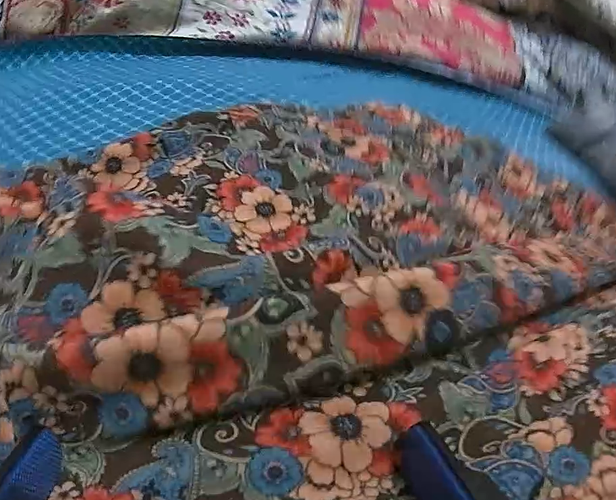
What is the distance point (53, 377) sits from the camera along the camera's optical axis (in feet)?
0.299

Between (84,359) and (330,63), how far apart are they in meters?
0.396

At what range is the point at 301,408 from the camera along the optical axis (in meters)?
0.111

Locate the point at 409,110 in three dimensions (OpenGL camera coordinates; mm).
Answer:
(73, 98, -276)

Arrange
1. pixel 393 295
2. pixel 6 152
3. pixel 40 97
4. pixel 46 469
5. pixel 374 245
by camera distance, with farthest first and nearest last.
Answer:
pixel 40 97 > pixel 6 152 > pixel 374 245 > pixel 393 295 > pixel 46 469

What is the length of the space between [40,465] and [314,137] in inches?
7.64

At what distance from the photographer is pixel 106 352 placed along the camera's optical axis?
0.097 m

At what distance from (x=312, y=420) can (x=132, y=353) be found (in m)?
0.053

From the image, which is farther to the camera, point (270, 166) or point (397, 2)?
point (397, 2)

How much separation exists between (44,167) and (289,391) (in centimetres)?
15.9

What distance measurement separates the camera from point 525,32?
526mm

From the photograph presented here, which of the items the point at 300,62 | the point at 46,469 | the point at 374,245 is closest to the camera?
the point at 46,469

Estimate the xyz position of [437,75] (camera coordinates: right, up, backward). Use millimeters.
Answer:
(157, 207, -445)

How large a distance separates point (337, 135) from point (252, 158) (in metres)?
0.055

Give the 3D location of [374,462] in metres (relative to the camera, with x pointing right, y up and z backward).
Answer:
(0.020, -0.056, -0.103)

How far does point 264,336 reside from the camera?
0.111 metres

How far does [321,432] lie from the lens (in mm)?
107

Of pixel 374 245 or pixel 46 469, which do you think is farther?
pixel 374 245

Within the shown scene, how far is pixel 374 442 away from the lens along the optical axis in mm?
107

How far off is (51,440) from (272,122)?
0.621ft

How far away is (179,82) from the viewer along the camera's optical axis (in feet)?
1.026

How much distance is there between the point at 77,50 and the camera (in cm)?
34.4
